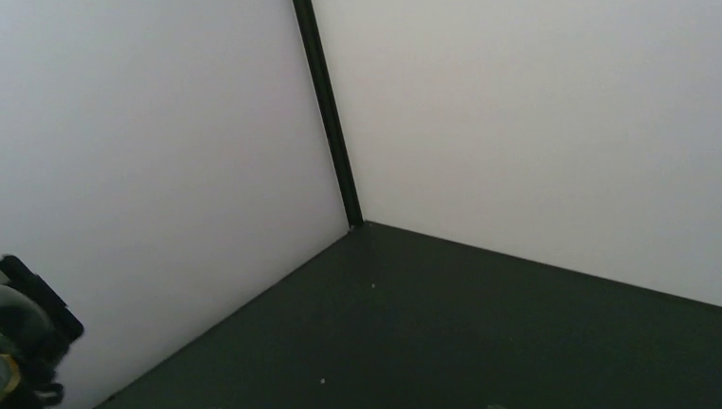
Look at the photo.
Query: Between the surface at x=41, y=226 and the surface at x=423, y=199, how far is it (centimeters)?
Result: 69.6 centimeters
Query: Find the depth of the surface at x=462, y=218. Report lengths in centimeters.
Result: 85.8 centimeters
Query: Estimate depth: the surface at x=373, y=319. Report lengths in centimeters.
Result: 70.1 centimeters
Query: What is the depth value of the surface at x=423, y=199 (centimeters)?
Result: 90.7 centimeters
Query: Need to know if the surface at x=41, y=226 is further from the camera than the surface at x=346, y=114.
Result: nope
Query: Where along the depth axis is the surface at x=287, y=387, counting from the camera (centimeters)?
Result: 60.3 centimeters
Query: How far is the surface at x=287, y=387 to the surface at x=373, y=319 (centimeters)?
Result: 18.0 centimeters
